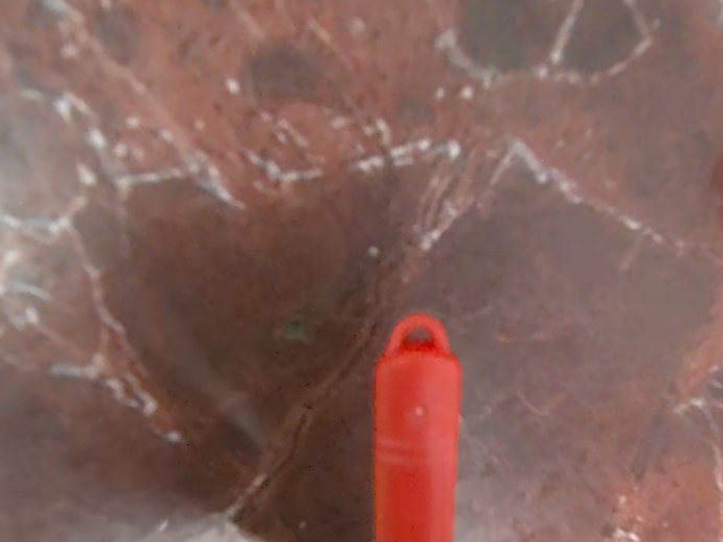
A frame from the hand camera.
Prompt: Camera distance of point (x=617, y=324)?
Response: 9.8cm

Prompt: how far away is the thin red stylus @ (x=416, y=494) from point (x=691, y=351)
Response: 5.2cm

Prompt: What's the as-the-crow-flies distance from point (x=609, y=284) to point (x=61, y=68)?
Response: 7.1cm

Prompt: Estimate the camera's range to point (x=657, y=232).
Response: 9.4cm

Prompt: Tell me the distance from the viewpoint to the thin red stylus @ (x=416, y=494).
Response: 7.7cm

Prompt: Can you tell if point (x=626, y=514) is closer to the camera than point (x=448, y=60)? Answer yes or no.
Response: no

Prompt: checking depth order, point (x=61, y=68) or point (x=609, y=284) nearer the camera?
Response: point (x=61, y=68)

